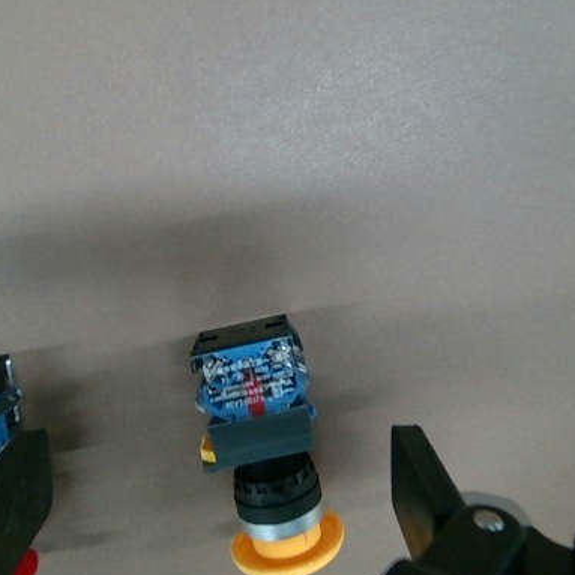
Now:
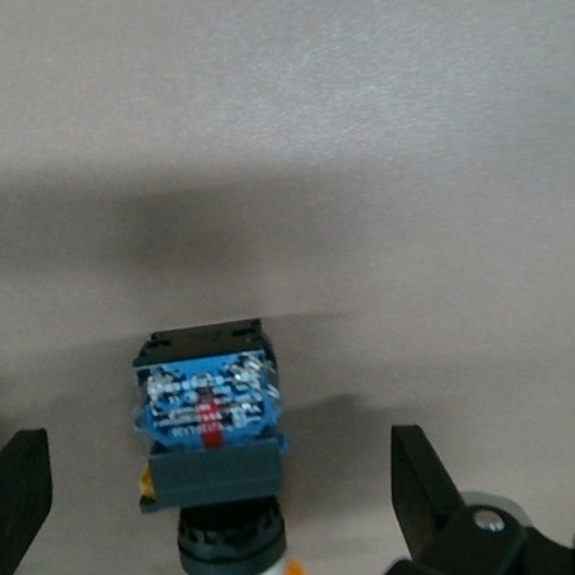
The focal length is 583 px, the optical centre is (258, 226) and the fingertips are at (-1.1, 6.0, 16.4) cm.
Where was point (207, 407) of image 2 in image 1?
[251, 383]
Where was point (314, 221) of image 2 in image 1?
[323, 232]
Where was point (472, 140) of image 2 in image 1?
[444, 156]
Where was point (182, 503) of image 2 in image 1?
[236, 463]
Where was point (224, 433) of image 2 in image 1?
[266, 403]
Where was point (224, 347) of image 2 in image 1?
[260, 336]
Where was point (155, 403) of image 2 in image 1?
[210, 384]
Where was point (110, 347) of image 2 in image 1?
[167, 345]
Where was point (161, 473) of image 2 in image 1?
[218, 440]
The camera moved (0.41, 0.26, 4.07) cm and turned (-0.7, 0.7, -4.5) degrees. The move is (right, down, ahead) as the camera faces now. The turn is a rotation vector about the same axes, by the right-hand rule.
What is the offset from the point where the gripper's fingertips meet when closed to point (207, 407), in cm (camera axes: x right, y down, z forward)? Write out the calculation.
Same point in image 1: (251, 383)
Lens distortion: small
With the camera's turn undone = (251, 383) rotated by (0.7, -0.7, 4.5) degrees = (232, 374)
Shift in y = 374 - 407 = -33 px
Pixels from centre = 374 - 226 = 148 px
Depth = (focal length * move down - pixels from centre * move ahead) / shift = (583 * 0.26 - 148 * 4.07) / (-33) = (151.58 - 602.36) / (-33) = -450.78 / (-33) = 13.7 cm
Right of the camera = (x - centre x) * depth / focal length = (207 - 258) * 13.7 / 583 = -1.2 cm
Down from the camera = (y - centre y) * depth / focal length = (407 - 226) * 13.7 / 583 = 4.3 cm
From the fingertips = (right, down, depth) - fingertips = (-1.2, 4.3, 13.7) - (-1.1, 6.0, 16.4) = (-0.1, -1.7, -2.7) cm
Between the fingers? no
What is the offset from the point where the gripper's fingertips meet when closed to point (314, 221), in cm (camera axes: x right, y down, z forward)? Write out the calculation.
Same point in image 1: (323, 232)
Lens distortion: small
With the camera's turn undone = (323, 232) rotated by (0.7, -0.7, 4.5) degrees = (315, 230)
Shift in y = 230 - 221 = 9 px, too small to triangulate
Depth ~ 16.6 cm
Right of the camera = (x - centre x) * depth / focal length = (314 - 258) * 16.6 / 583 = 1.6 cm
Down from the camera = (y - centre y) * depth / focal length = (221 - 226) * 16.6 / 583 = -0.1 cm
From the fingertips = (right, down, depth) - fingertips = (1.6, -0.1, 16.6) - (-1.1, 6.0, 16.4) = (2.7, -6.1, 0.2) cm
Between the fingers? no
